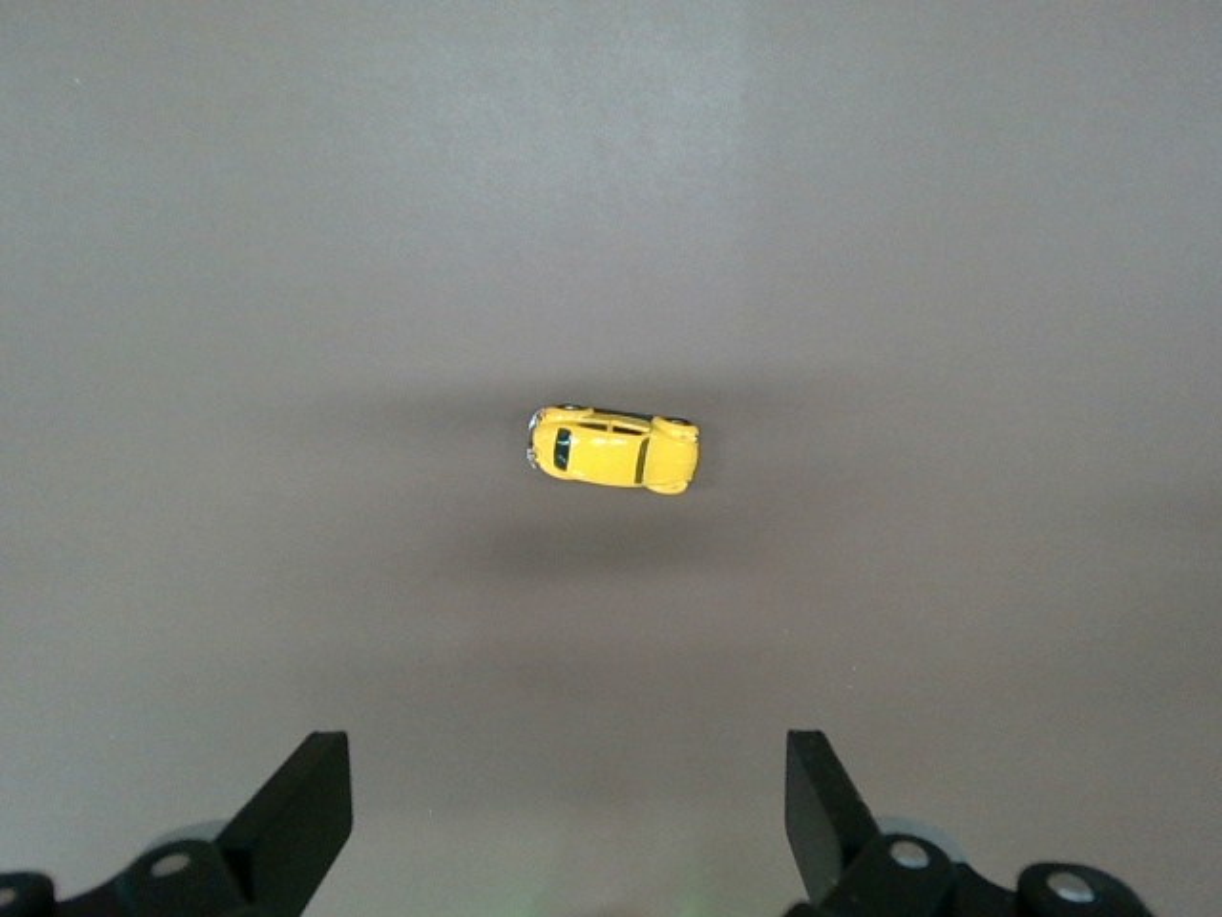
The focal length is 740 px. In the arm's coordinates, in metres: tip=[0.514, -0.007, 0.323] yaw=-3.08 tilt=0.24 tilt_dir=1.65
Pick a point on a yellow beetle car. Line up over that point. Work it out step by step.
Yellow beetle car: pixel (604, 447)
Where the gripper would land: (597, 397)
Gap right in the picture ~ 0.004 m
Gap up in the picture ~ -0.023 m
Picture right, in the arm's axes = (cos(yaw), sin(yaw)) = (cos(-3.08), sin(-3.08)) = (-0.998, -0.062)
Picture up, in the arm's axes = (-sin(yaw), cos(yaw)) = (0.062, -0.998)
Move = gap right * picture right + gap up * picture up = 0.004 * (-0.998, -0.062) + (-0.023) * (0.062, -0.998) = (-0.005, 0.023) m
New position = tip + move = (0.514, -0.007) + (-0.005, 0.023) = (0.509, 0.016) m
Distance to move = sqrt((-0.005)**2 + 0.023**2) = 0.024 m
Lined up before moving (within 0.02 m)? 0.024 >= 0.02, so no
